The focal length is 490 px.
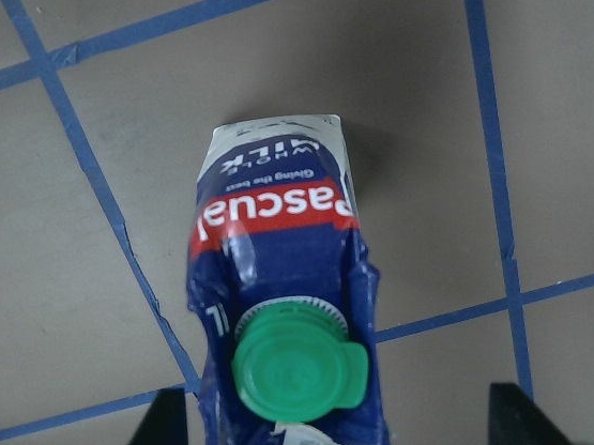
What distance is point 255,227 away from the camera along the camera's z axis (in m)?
0.134

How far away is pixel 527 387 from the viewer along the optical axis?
0.379 meters

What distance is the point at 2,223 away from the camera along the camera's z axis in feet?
1.025

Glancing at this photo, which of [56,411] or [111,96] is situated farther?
[56,411]

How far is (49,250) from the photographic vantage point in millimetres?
321

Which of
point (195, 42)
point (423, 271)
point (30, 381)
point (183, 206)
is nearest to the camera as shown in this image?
point (195, 42)

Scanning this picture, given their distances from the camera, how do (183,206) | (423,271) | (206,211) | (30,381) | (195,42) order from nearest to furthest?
(206,211)
(195,42)
(183,206)
(423,271)
(30,381)

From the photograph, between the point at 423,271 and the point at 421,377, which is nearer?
the point at 423,271

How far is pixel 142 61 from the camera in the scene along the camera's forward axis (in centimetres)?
27.4

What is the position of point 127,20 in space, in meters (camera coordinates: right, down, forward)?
(-0.091, -0.109, 0.265)

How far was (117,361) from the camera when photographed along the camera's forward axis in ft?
1.177

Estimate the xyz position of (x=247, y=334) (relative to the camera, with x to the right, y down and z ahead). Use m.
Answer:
(-0.012, 0.028, 0.125)

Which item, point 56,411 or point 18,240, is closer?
point 18,240

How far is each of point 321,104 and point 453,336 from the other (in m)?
0.194

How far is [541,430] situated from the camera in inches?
4.63

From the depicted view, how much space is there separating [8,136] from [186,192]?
107 mm

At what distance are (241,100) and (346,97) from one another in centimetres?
6.1

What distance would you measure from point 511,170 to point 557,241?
6.4 centimetres

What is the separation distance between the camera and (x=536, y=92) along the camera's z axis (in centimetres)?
28.6

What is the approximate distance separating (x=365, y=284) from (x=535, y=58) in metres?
0.220

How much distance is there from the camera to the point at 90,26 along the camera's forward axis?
0.266 m

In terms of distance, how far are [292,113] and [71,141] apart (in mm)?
132

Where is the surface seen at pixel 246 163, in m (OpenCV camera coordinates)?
(-0.016, -0.019, 0.161)
